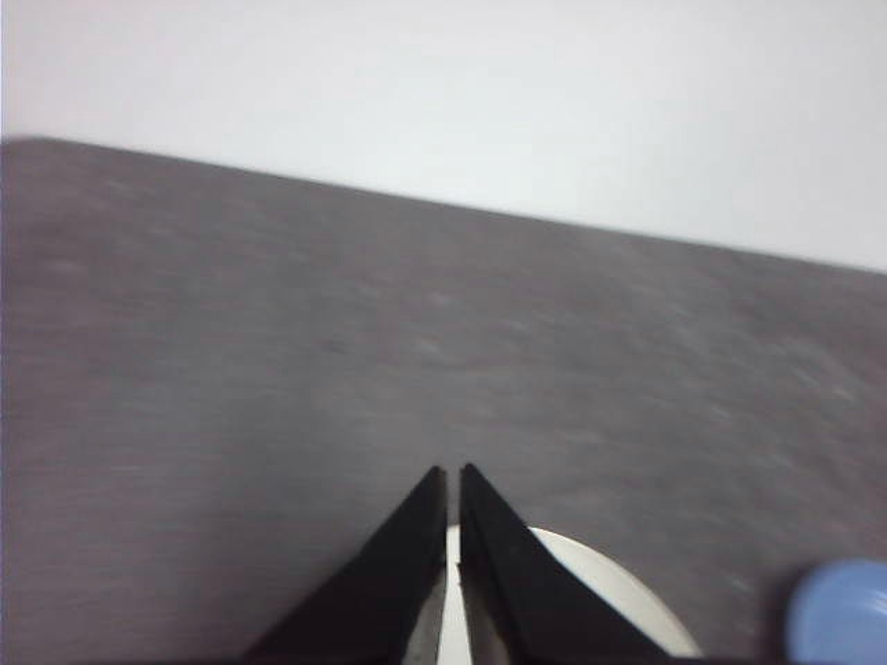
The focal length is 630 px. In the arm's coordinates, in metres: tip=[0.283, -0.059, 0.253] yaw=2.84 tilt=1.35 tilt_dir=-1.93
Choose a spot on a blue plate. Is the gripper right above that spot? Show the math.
Blue plate: pixel (839, 610)
Spot straight below the gripper: below the picture
Gap right in the picture: about 0.299 m
Gap up in the picture: about 0.149 m
Picture right, in the arm's axes = (cos(yaw), sin(yaw)) = (cos(2.84), sin(2.84)) = (-0.955, 0.297)
Picture up, in the arm's axes = (-sin(yaw), cos(yaw)) = (-0.297, -0.955)
Move = gap right * picture right + gap up * picture up = 0.299 * (-0.955, 0.297) + 0.149 * (-0.297, -0.955) = (-0.330, -0.053) m
New position = tip + move = (0.283, -0.059) + (-0.330, -0.053) = (-0.047, -0.112) m
Length of the move = sqrt((-0.330)^2 + (-0.053)^2) = 0.334 m
Lined up (within 0.02 m)? 0.334 >= 0.02, so no
